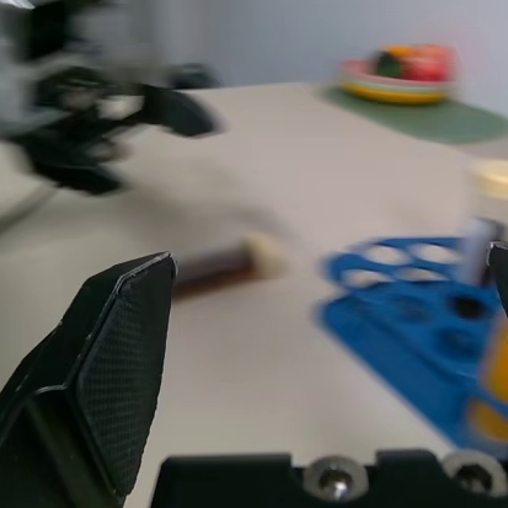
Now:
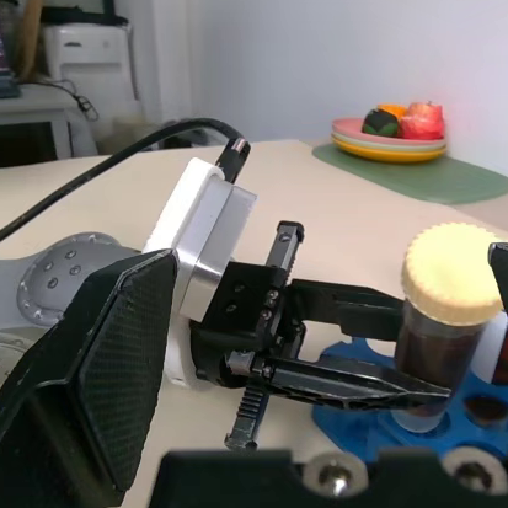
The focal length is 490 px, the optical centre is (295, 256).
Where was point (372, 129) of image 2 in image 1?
[375, 71]
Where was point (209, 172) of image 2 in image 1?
moved
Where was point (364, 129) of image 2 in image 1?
[368, 71]
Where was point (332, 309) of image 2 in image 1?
moved
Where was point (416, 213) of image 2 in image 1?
[415, 153]
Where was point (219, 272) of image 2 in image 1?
moved
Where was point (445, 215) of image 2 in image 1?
[443, 155]
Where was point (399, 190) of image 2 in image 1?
[400, 131]
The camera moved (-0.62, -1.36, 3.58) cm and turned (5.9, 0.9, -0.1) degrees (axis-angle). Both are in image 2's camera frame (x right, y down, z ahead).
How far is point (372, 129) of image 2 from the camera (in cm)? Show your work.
Match in image 1: (375, 71)
Lens distortion: small
Without the rotation = (375, 71) rotated by (-5.9, -0.9, 0.1) degrees = (365, 127)
Disparity in x = 365 - 372 = -7 px, too small to triangulate
Depth ~ 81.1 cm
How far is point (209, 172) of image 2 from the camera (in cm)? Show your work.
Match in image 1: it moved, so can't triangulate
Depth ~ 18.0 cm
